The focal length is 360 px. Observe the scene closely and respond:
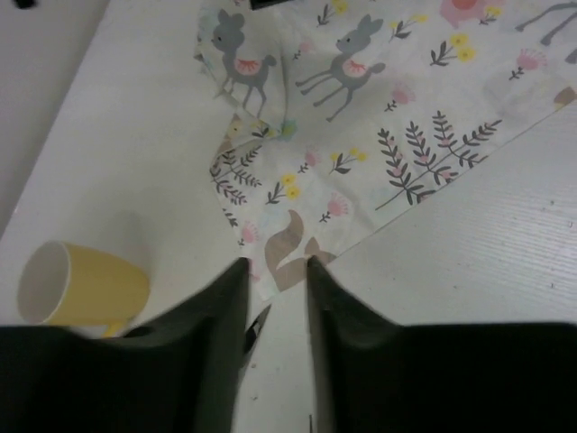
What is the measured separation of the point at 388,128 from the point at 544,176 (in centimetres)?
12.5

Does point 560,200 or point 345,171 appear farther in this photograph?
point 345,171

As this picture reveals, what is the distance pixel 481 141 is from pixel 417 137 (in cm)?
4.9

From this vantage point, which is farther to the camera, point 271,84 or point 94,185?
point 94,185

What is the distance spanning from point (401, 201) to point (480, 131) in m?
0.082

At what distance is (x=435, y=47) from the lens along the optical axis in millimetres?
320

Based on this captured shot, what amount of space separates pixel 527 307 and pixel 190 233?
1.031 ft

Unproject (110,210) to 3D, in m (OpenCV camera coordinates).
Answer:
(-0.239, -0.011, 0.470)

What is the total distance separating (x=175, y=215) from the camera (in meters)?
0.411

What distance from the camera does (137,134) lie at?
489mm

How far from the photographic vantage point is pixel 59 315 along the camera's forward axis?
0.311 metres

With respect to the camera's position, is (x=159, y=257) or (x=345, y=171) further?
(x=159, y=257)

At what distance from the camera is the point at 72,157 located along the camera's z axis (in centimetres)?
55.0

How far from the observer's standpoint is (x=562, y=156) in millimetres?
251

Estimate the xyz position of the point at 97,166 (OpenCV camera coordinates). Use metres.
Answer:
(-0.279, -0.076, 0.513)

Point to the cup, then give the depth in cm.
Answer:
[81,285], 32.0 cm

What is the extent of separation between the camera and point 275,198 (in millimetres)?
353

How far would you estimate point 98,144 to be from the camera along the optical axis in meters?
0.527
